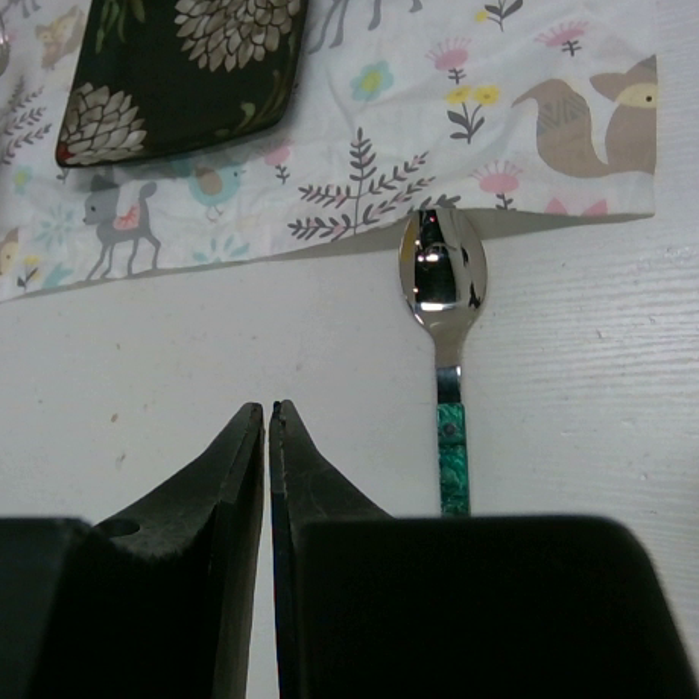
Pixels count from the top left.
Does the dark floral plate located at (x=189, y=53) appear somewhere other than left of the photo's centre? -> no
Would nudging the camera rightward bring the dark floral plate located at (x=189, y=53) closer to the middle of the view? -> no
